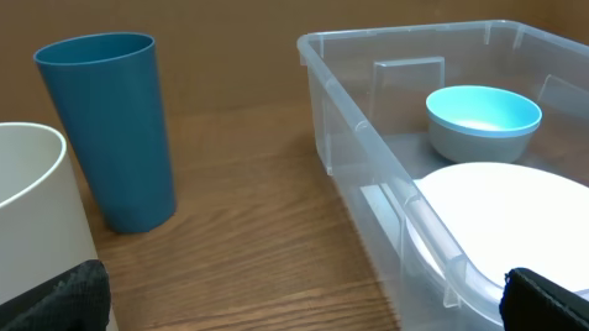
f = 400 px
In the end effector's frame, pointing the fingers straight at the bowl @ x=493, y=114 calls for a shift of 20.7 cm to the right and 10.1 cm down.
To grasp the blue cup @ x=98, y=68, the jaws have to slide left.
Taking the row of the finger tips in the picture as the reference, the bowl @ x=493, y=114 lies above it.
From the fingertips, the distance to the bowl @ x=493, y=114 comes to 41.8 cm.
